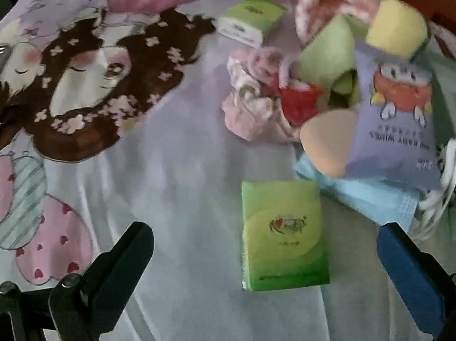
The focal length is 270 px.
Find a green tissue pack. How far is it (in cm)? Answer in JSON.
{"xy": [285, 252], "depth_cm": 13.5}
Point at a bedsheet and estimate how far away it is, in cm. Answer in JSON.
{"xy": [100, 130], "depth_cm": 16.8}
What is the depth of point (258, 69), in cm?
16.7
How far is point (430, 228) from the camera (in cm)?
13.5
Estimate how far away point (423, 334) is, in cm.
13.4
